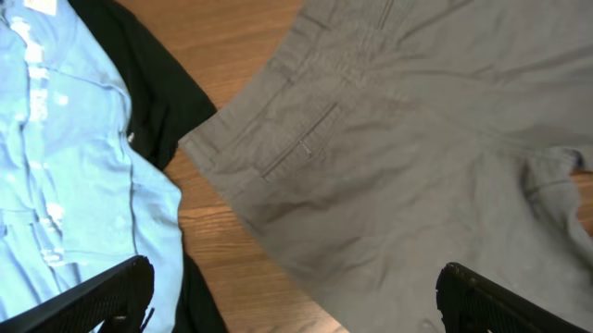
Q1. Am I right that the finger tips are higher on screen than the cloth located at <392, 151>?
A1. No.

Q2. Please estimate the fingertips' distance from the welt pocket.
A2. 11.5 inches away.

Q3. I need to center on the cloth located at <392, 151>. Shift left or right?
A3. Right.

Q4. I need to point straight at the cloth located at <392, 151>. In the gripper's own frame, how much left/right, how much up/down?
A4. It's 4.6 inches to the right and 2.9 inches down.

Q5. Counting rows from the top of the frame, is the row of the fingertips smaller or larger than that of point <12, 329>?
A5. The row number is smaller for the fingertips.

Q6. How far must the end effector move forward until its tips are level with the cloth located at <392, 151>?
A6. Approx. 10.8 inches.

